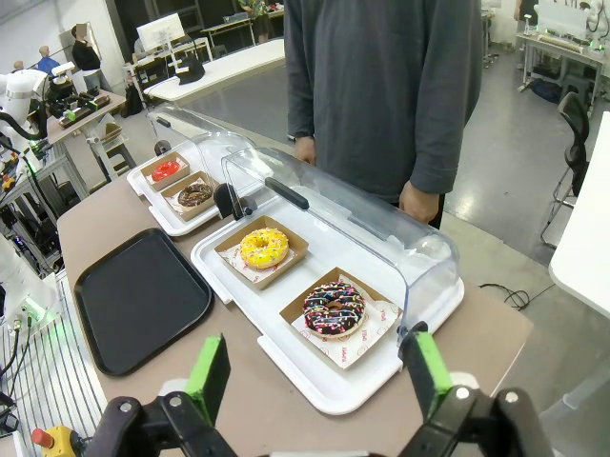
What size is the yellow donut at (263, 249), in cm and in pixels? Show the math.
True size ~ 9.1 cm
Edge pixels: (240, 248), (287, 248)
Size in the image = 287 - 240 = 47 px
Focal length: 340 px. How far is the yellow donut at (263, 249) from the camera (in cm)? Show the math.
Distance = focal length * true size / size in the image = 340 * 9.1 / 47 = 65.8 cm
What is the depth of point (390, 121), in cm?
62.0
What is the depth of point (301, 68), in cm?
76.0
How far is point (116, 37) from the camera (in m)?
4.717
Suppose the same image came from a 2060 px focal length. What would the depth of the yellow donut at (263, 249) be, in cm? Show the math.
Distance = focal length * true size / size in the image = 2060 * 9.1 / 47 = 398.9 cm
